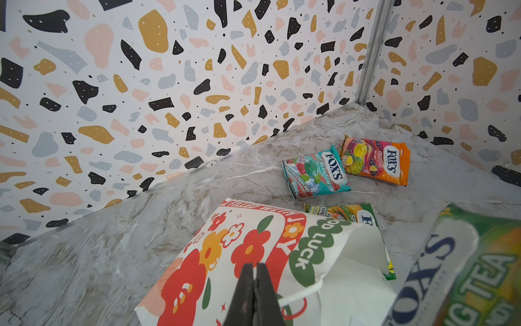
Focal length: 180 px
Considering only the image's vertical axis, to reach the floral paper bag near x=248, y=232, which way does the teal packet near x=313, y=173 need to move? down
Which direction, right or left, would a robot push the orange packet near x=373, y=159 to get it to the floral paper bag near x=248, y=232? left
In the image, is the orange packet near x=373, y=159 up or down from the floral paper bag near x=248, y=232? up
Relative to the orange packet near x=373, y=159, is the floral paper bag near x=248, y=232 farther from or closer to the camera? closer
Please say whether the teal packet near x=313, y=173 is too wide for gripper fingers that open to 6 cm. (yes/no) yes
Against the floral paper bag near x=248, y=232, is the teal packet near x=313, y=173 farther from or nearer to the camera? Reply farther or closer. farther
